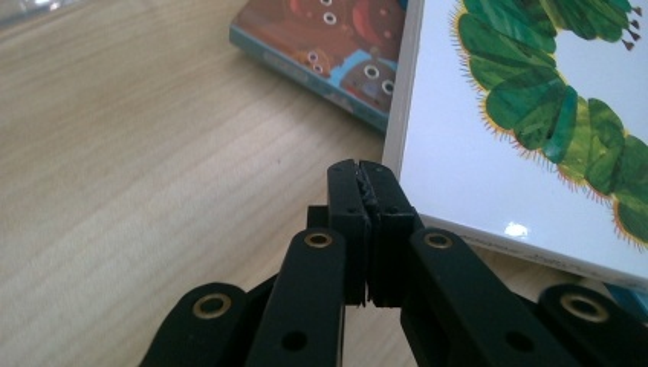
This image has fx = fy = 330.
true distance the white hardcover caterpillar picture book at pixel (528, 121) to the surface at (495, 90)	14 millimetres
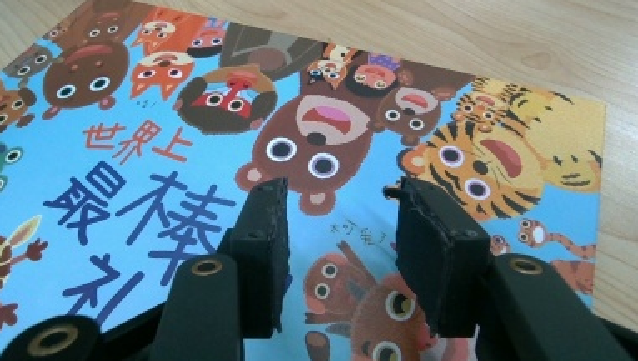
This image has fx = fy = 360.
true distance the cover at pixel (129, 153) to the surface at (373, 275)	107 millimetres
